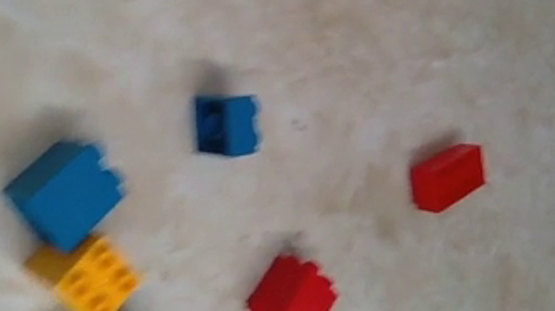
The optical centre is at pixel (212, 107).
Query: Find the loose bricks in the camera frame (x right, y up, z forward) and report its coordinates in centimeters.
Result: [-6.4, -3.7, 29.2]
